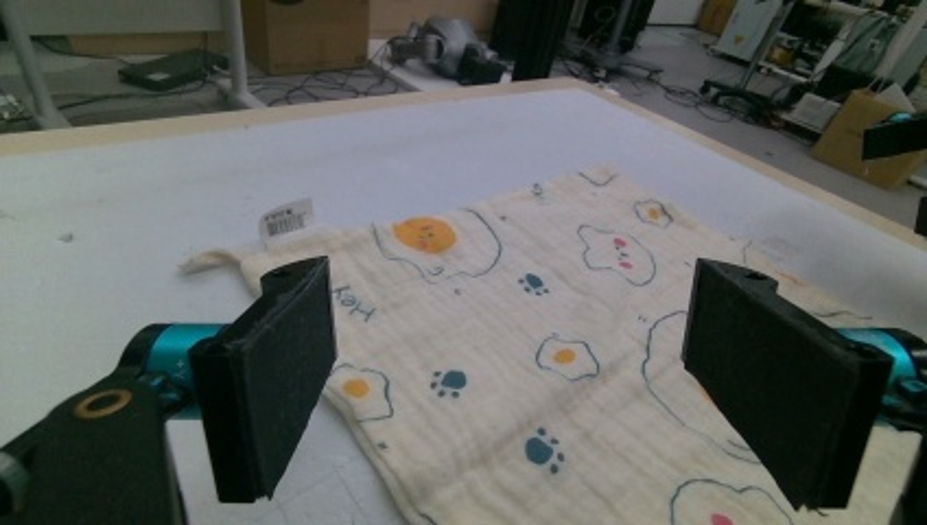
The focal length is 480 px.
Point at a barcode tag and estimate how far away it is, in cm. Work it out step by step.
Position in the image: (287, 219)
Endpoints: (261, 231), (311, 209)
Apparent size = √((311 − 261)² + (231 − 209)²) = 55 px
True size ≈ 2.9 cm
Distance from the camera = focal length × true size ÷ apparent size = 480 × 2.9 ÷ 55 = 25.3 cm
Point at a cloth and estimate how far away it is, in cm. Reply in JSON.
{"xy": [530, 412], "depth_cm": 19.0}
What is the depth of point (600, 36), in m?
3.634
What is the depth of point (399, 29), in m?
2.784
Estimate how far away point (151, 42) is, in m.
2.034
